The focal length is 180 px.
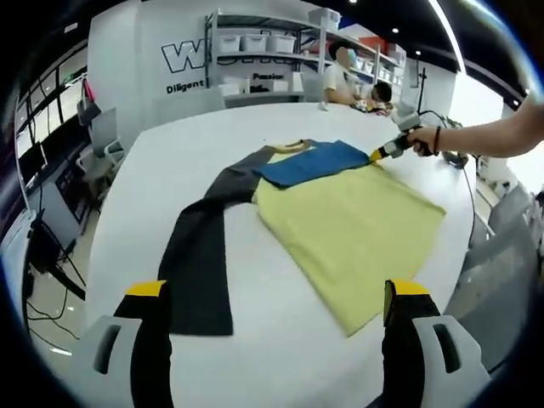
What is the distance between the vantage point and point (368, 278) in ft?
0.637

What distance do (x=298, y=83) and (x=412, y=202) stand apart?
236.5 cm

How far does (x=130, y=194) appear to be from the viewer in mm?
320

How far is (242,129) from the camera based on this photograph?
60.4cm

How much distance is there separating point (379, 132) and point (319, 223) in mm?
713

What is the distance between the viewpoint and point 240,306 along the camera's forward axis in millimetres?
174

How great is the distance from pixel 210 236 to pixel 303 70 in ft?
10.755

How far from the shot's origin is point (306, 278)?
202 millimetres

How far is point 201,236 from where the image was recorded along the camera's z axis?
0.242 meters

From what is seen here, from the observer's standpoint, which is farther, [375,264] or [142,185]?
[142,185]

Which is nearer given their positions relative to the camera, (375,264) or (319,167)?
(375,264)

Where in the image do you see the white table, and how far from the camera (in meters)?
[170, 153], 0.472 meters

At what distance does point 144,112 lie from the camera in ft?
5.511

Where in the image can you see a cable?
(463, 162)

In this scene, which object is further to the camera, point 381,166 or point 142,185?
point 381,166

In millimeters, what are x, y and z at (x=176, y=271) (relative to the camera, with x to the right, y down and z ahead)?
(-128, 87, 194)

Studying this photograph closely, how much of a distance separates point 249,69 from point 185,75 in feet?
3.125

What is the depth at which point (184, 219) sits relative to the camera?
0.265 meters

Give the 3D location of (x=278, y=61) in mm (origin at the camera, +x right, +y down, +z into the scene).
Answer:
(36, -2290, 2245)
